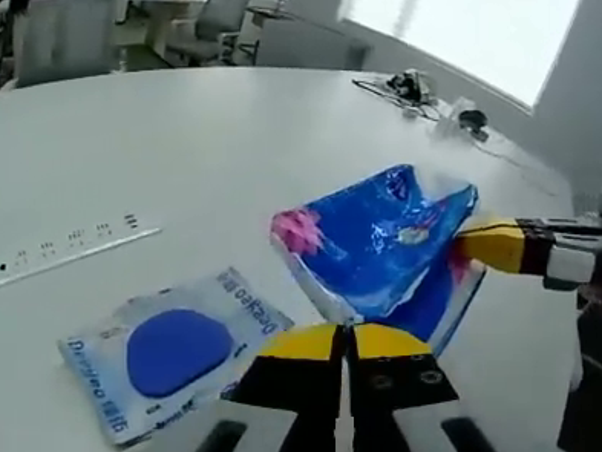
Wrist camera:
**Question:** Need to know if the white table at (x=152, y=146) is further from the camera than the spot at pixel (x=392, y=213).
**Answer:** yes

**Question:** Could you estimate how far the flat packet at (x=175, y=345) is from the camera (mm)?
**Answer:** Its depth is about 274 mm.

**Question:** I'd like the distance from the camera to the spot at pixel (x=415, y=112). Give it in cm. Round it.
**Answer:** About 114 cm.

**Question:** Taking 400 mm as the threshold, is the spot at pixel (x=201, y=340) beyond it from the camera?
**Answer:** no

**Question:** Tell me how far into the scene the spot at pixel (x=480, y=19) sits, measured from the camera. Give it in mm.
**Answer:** Estimated at 1556 mm.

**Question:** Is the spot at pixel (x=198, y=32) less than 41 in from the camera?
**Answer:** no

